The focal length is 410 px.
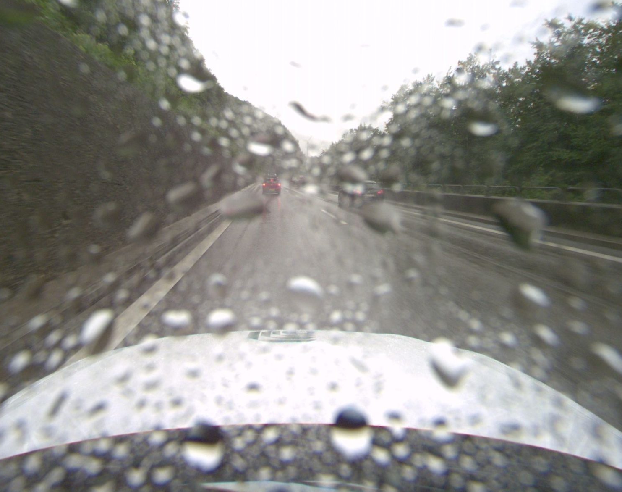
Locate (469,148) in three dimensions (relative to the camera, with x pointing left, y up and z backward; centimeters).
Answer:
(-1707, 1053, -4465)

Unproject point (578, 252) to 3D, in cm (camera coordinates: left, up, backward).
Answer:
(-529, -5, -874)

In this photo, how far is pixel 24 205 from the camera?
5.05 meters

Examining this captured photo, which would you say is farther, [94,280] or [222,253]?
[222,253]

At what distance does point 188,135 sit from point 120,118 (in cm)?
935

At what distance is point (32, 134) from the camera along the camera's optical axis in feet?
18.5

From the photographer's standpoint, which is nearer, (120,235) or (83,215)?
(83,215)

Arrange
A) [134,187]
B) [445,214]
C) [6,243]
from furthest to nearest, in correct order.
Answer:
[445,214] > [134,187] > [6,243]

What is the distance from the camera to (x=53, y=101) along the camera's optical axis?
640 centimetres

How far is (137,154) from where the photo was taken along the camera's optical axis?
404 inches

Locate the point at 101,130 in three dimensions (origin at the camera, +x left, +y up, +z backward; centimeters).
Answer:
(448, 242, -806)

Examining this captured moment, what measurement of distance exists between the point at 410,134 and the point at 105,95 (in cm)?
5267

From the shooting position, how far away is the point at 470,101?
45622 millimetres

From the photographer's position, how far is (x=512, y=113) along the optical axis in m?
38.2

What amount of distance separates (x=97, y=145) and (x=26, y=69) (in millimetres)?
2220

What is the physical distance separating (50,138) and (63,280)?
2.42 metres

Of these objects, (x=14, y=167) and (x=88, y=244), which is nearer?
(x=14, y=167)

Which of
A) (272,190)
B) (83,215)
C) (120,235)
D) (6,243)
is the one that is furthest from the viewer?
(272,190)

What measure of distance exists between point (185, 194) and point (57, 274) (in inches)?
382

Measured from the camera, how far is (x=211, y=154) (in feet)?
82.1

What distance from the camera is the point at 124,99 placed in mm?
10132

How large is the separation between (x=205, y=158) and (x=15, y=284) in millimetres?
18553

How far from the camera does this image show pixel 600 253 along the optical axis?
862cm
